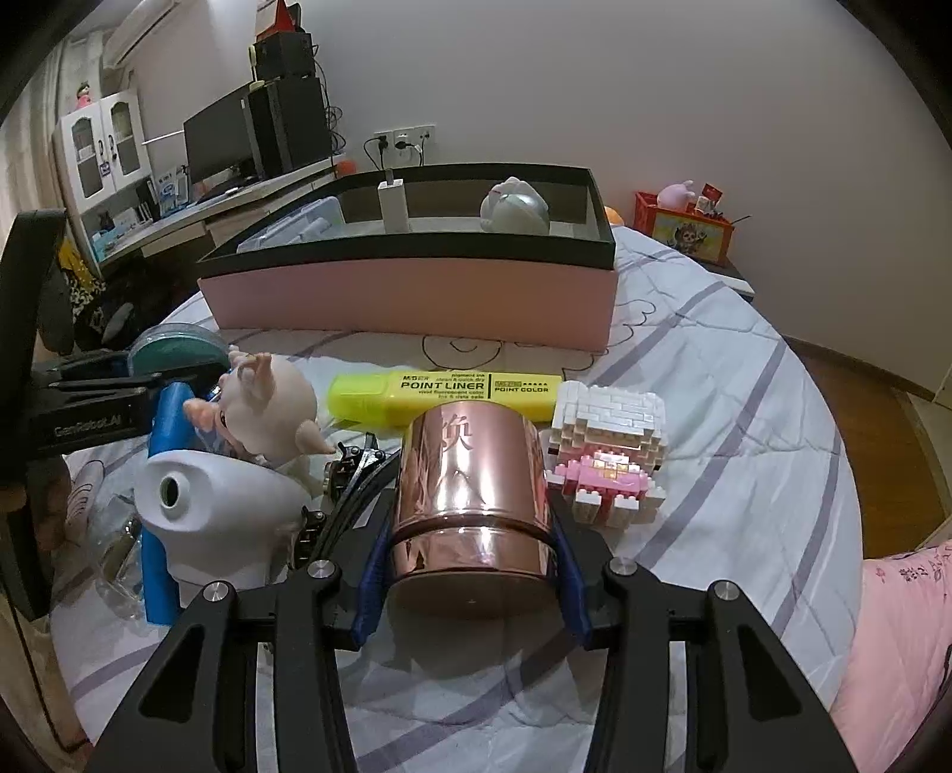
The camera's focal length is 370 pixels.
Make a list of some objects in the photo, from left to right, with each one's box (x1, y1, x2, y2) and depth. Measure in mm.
pig figurine: [183, 350, 334, 468]; 105 mm
pink box: [198, 257, 618, 351]; 163 mm
yellow highlighter: [327, 370, 562, 428]; 144 mm
white power adapter: [378, 168, 410, 234]; 278 mm
white round figurine: [480, 177, 550, 235]; 229 mm
white pink block toy: [546, 381, 666, 529]; 110 mm
pig figurine: [657, 180, 697, 212]; 869 mm

